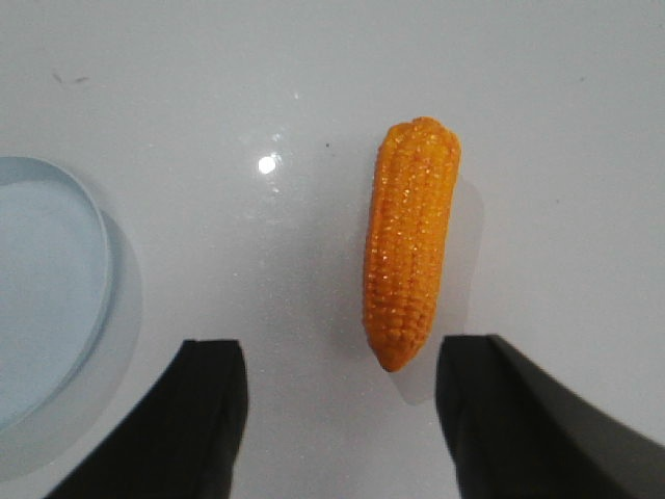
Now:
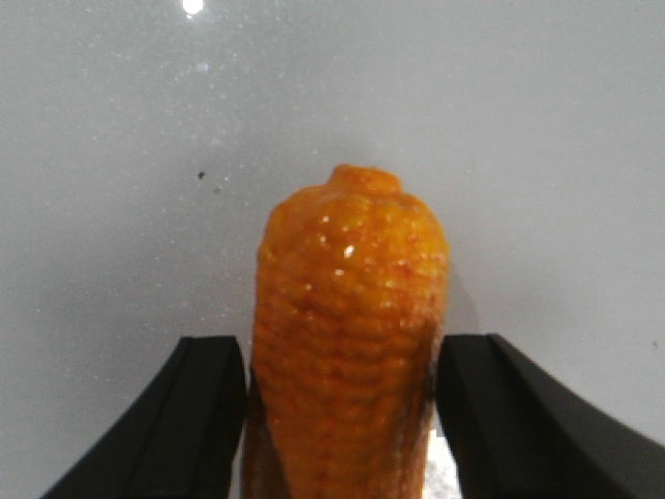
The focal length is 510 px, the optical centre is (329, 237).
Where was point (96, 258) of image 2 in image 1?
[279, 184]
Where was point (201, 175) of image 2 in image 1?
[327, 145]
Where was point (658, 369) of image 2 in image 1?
[558, 213]
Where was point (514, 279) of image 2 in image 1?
[481, 178]
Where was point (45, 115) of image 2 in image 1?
[257, 127]
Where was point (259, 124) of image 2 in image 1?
[354, 123]
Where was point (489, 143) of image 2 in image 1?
[463, 122]
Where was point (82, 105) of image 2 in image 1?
[274, 122]
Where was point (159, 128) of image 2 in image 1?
[308, 128]
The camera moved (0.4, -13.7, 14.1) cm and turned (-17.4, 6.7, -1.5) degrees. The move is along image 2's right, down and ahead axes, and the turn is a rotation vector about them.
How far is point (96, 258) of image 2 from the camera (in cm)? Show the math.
Match in image 1: (279, 184)
Lens distortion: small
Without the rotation = (279, 184) rotated by (17.4, -6.7, 1.5) degrees = (214, 12)
Disparity in y = 12 - 258 = -246 px
Pixels from centre = 12 - 237 = -225 px
Depth = (focal length * move down - pixels from centre * move ahead) / disparity = (510 * (-13.7) - (-225) * 14.1) / (-246) = (-6987 - (-3172.5)) / (-246) = -3814.5 / (-246) = 15.5 cm
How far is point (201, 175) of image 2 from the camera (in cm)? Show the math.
Match in image 1: (327, 145)
Lens distortion: small
Without the rotation = (327, 145) rotated by (17.4, -6.7, 1.5) degrees = (268, -32)
Disparity in y = -32 - 175 = -207 px
Pixels from centre = -32 - 237 = -269 px
Depth = (focal length * move down - pixels from centre * move ahead) / disparity = (510 * (-13.7) - (-269) * 14.1) / (-207) = (-6987 - (-3792.9)) / (-207) = -3194.1 / (-207) = 15.4 cm
